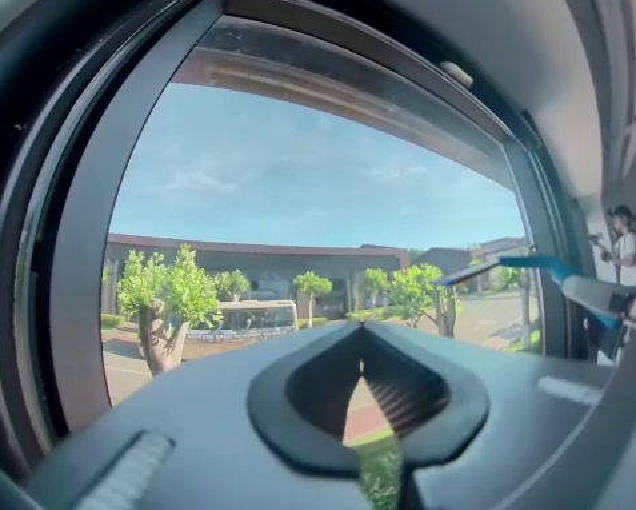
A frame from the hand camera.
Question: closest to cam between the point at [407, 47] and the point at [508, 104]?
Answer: the point at [407, 47]

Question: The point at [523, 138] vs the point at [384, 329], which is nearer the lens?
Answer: the point at [384, 329]

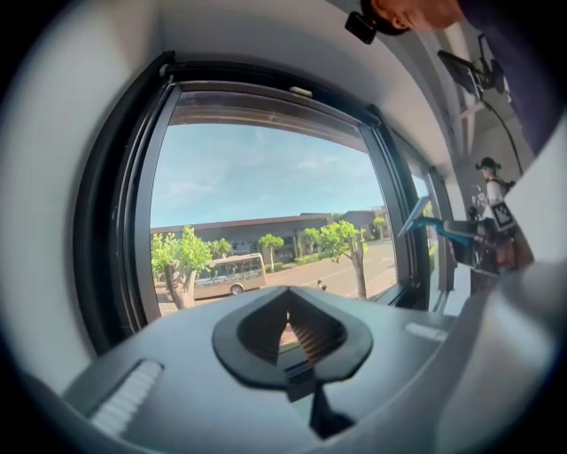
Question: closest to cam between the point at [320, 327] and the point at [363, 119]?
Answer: the point at [320, 327]

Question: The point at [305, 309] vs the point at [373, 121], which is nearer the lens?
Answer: the point at [305, 309]

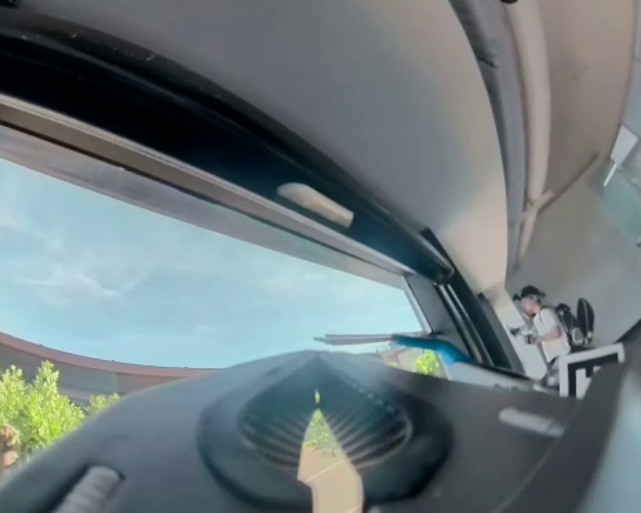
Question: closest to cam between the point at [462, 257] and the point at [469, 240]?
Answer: the point at [469, 240]

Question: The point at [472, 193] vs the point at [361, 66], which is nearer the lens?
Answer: the point at [361, 66]

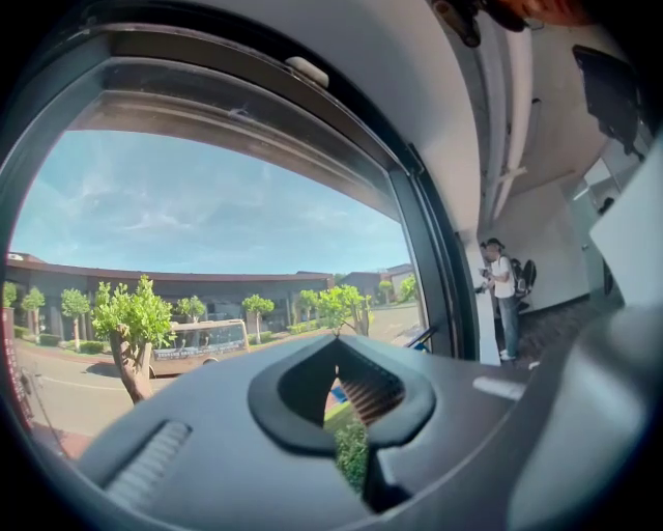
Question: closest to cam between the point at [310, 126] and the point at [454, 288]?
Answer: the point at [310, 126]

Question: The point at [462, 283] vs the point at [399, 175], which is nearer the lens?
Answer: the point at [462, 283]

